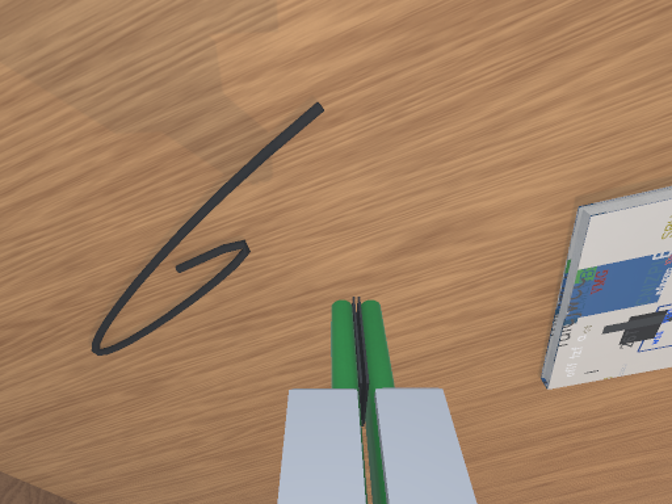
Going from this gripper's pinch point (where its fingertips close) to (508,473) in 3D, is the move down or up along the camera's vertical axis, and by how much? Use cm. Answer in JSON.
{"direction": "down", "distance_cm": 20.8}

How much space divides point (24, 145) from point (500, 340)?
276 millimetres

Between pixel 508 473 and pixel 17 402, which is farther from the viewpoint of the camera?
pixel 508 473

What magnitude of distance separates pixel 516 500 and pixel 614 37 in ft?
1.596

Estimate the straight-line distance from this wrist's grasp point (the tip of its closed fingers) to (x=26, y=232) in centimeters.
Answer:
16.0

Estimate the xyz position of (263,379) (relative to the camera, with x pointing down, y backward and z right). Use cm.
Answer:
(8.9, -24.6, -5.1)

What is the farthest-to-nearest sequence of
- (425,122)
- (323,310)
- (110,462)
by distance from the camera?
(110,462)
(323,310)
(425,122)

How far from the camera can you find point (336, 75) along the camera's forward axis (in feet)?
0.444

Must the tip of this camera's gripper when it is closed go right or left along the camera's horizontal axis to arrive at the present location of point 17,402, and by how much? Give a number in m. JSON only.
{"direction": "left", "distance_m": 0.225}

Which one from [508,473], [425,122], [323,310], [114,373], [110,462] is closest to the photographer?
[425,122]

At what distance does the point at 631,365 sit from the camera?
0.817 ft

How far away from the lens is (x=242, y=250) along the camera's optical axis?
17.7cm

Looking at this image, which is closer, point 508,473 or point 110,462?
point 110,462

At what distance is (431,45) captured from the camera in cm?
13.2

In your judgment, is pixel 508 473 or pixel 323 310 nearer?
pixel 323 310

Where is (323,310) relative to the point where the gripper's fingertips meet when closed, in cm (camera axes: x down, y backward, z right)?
(1.0, -8.2, -1.4)

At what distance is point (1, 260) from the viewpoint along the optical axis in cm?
17.4

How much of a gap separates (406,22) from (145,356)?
22.9 cm

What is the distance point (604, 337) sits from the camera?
0.228 meters

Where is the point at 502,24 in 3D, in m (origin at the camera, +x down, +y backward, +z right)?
(-0.083, -0.129, 0.061)

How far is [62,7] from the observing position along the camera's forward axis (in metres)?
0.117

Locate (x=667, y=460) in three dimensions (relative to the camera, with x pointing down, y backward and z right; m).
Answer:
(0.223, -0.379, 0.356)

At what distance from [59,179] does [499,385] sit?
30.2 cm

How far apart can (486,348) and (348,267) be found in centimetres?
12.3

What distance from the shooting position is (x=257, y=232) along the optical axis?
17.5 centimetres

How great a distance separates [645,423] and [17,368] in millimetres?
502

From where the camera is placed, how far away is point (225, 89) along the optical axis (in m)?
0.136
